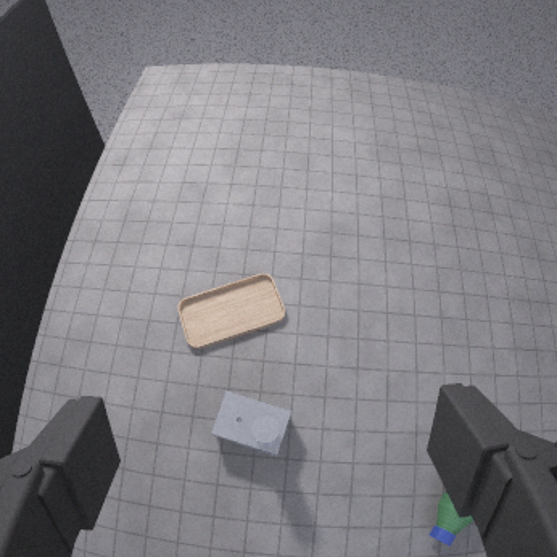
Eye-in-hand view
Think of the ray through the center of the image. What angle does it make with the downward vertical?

about 27 degrees

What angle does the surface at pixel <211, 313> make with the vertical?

about 90 degrees

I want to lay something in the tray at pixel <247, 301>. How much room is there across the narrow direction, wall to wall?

about 65 millimeters

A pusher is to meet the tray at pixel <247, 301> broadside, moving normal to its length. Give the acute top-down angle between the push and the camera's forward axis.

about 20 degrees

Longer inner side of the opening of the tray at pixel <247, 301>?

about 125 millimeters

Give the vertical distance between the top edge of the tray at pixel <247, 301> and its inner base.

about 9 millimeters

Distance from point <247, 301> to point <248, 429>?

about 172 millimeters

